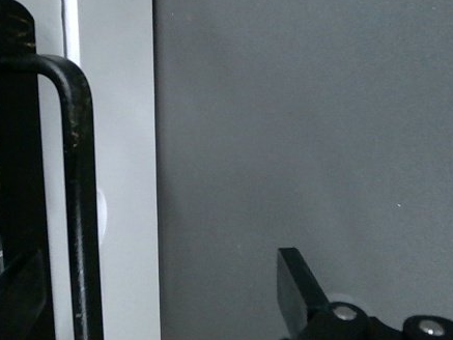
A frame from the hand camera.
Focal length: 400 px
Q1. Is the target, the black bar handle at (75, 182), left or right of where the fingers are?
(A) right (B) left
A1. (B)

